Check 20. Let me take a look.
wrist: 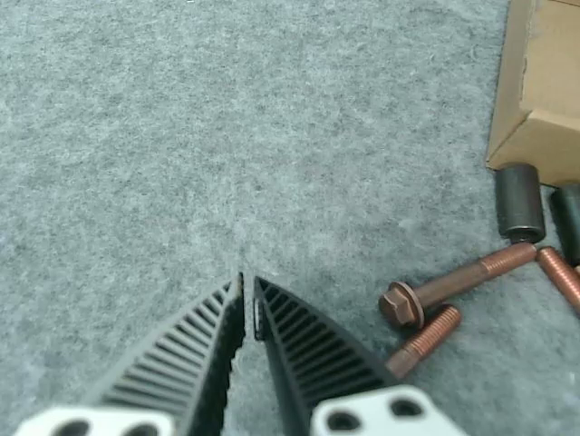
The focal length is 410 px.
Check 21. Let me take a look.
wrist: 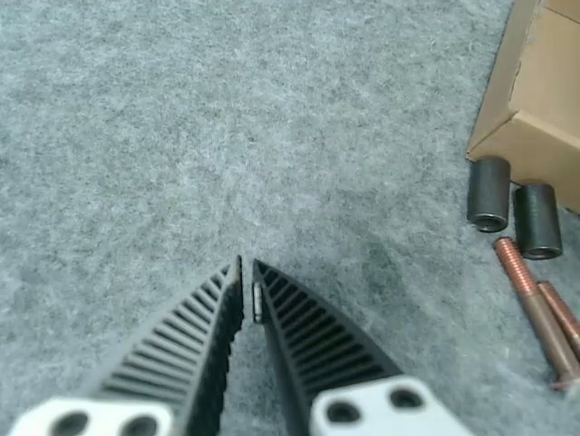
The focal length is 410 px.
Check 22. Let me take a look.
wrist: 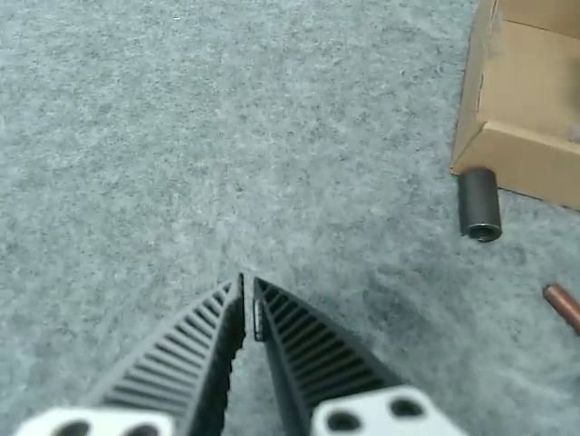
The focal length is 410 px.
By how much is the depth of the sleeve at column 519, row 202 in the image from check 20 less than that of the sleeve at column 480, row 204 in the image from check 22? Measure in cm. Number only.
2.9
